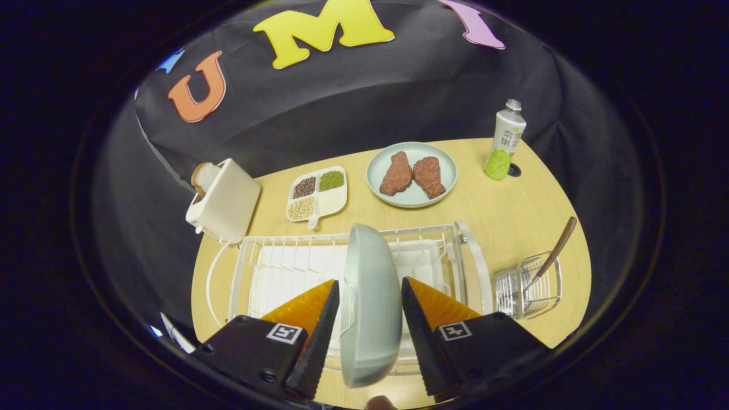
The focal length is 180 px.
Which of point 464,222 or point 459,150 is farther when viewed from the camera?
point 459,150

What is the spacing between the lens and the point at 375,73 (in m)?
0.370

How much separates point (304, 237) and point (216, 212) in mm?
249

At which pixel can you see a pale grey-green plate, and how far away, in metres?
(369, 308), 0.093 metres

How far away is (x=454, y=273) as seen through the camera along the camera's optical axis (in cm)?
26.6

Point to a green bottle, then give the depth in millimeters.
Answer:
[504,142], 261 millimeters

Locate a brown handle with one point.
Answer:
(556, 250)

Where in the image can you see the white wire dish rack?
[267, 267]

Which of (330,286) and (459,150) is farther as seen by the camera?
(459,150)

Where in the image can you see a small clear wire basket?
(527, 293)

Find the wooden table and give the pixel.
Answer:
[512,210]

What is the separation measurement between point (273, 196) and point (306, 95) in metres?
0.362

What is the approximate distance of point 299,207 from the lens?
41.6 centimetres

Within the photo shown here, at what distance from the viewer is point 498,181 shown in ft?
1.175

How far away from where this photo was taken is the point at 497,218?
30.9 cm

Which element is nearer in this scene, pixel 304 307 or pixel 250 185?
pixel 304 307

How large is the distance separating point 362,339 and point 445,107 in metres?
0.657

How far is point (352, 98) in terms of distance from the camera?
0.441 m

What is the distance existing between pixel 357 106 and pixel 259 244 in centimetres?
51.6

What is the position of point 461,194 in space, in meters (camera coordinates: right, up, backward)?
(0.199, 0.038, -0.363)

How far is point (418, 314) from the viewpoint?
0.299ft

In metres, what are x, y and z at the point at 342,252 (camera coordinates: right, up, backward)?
(-0.053, -0.093, -0.336)

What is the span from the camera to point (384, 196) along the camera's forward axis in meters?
0.401
